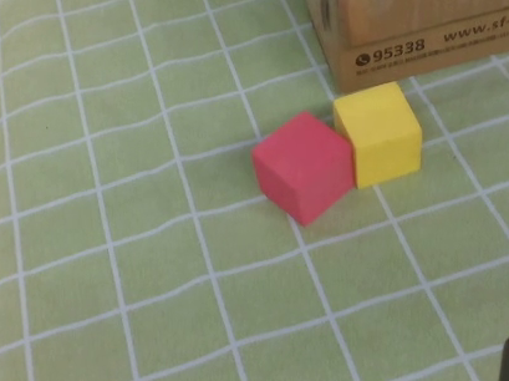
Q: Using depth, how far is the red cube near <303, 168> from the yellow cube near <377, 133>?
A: 4.5cm
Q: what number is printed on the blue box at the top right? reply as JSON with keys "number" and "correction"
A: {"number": "95338", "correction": "the box is brown cardboard, not blue"}
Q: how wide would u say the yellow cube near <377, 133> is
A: 3.8cm
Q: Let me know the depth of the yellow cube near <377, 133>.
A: 39.6cm
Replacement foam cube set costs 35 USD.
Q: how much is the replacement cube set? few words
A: 35 USD
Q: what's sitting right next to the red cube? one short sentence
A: A yellow cube is right next to it.
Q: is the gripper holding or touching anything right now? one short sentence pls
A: No, it doesn't appear to be holding or touching anything in view.
